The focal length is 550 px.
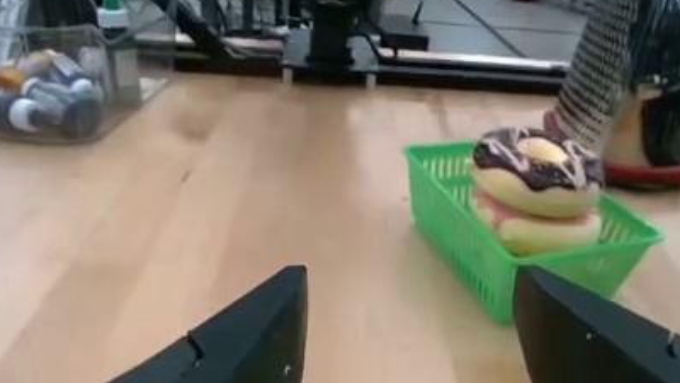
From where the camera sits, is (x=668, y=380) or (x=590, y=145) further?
(x=590, y=145)

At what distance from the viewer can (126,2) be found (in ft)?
2.171

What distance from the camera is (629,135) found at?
1.575 feet

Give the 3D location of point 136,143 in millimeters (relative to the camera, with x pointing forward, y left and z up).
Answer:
(516, 186, 44)

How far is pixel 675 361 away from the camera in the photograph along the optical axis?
64 millimetres

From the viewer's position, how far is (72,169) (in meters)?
0.466

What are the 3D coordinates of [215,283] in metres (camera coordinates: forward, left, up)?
(0.345, 0.077, -0.057)

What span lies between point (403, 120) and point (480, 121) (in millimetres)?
90

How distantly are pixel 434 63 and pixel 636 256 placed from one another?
19.68 inches

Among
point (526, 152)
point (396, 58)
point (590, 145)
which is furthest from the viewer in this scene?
point (396, 58)

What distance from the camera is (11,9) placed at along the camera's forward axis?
2.119ft

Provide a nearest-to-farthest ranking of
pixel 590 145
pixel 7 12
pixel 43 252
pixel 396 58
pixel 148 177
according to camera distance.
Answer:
pixel 43 252 < pixel 148 177 < pixel 590 145 < pixel 7 12 < pixel 396 58

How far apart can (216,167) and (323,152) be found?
101 mm

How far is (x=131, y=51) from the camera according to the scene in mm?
569

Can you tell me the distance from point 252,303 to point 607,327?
0.052m

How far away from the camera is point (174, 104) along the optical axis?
23.92 inches

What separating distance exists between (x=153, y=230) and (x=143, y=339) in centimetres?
11.1

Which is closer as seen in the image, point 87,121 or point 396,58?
point 87,121

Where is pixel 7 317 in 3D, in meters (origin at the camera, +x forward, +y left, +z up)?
(0.308, 0.181, -0.069)

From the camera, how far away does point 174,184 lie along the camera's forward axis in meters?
0.453

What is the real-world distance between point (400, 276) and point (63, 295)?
20.3 centimetres

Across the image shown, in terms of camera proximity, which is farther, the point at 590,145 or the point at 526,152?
the point at 590,145

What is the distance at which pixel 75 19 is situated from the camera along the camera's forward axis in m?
0.673
